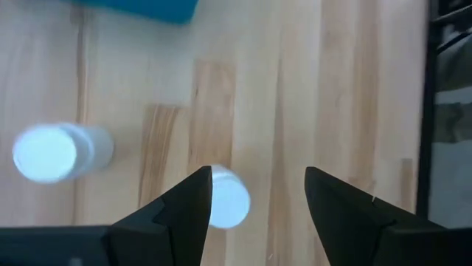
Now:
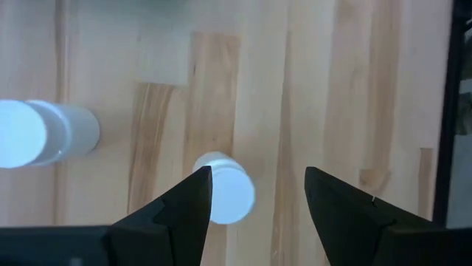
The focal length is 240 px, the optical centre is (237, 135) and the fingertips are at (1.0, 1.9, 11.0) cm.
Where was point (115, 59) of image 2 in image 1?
[128, 84]
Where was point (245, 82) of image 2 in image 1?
[242, 103]
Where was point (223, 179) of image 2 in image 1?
[222, 190]
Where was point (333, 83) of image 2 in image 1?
[321, 102]
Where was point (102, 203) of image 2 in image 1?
[116, 211]
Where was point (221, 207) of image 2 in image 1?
[221, 213]
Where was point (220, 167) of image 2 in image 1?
[220, 179]
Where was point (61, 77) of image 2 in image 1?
[82, 100]
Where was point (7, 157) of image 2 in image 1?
[40, 171]
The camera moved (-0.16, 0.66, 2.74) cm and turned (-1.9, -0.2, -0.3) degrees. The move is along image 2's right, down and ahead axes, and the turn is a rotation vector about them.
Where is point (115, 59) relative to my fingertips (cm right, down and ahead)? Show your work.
In image 1: (128, 84)
Lens distortion: small
Corrected for the turn = (128, 84) rotated by (1.9, 0.2, 0.3) degrees = (128, 75)
Shift in y = 75 - 59 = 16 px
Pixels from centre = 75 - 135 = -60 px
Depth = (focal length × move down - pixels from centre × move ahead) / shift = (240 × 0.66 - (-60) × 2.74) / 16 = (158.4 - (-164.4)) / 16 = 322.8 / 16 = 20.2 cm
Right of the camera ≈ -10.5 cm
Down from the camera ≈ -6.4 cm
Offset = (right, down, depth) - fingertips = (-10.5, -6.4, 20.2) - (1.0, 1.9, 11.0) = (-11.5, -8.3, 9.2) cm
Between the fingers? no
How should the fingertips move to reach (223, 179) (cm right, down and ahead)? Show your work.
In image 1: (222, 190)
Lens distortion: small
Corrected for the turn = (222, 190) rotated by (1.9, 0.2, 0.3) degrees = (223, 182)
Shift in y = 182 - 179 = 3 px, too small to triangulate
Depth by eye ≈ 14.2 cm
Right of the camera = (x - centre x) × depth / focal length = (223 - 237) × 14.2 / 240 = -0.8 cm
Down from the camera = (y - centre y) × depth / focal length = (179 - 135) × 14.2 / 240 = 2.6 cm
Offset = (right, down, depth) - fingertips = (-0.8, 2.6, 14.2) - (1.0, 1.9, 11.0) = (-1.8, 0.7, 3.2) cm
Between the fingers? no
